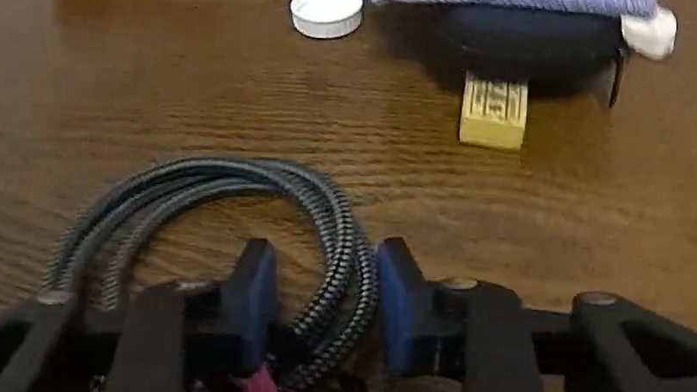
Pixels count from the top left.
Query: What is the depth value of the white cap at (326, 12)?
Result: 26.4 centimeters
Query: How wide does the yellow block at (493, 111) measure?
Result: 2.2 centimeters
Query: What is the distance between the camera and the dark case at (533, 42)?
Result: 19.8 centimeters
